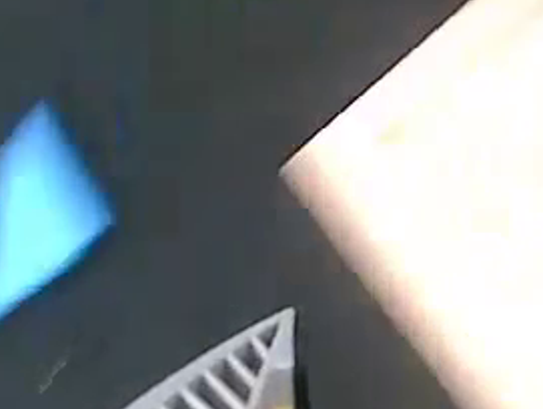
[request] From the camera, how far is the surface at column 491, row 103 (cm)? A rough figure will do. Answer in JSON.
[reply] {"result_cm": 20}
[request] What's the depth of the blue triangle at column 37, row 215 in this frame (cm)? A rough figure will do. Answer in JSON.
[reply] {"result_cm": 22}
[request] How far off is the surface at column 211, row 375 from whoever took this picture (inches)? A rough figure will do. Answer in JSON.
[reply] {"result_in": 4}
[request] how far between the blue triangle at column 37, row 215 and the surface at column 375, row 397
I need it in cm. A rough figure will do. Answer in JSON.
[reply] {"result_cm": 9}
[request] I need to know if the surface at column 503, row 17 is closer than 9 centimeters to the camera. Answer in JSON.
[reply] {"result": false}
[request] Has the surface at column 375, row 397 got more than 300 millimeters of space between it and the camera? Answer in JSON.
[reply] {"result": false}
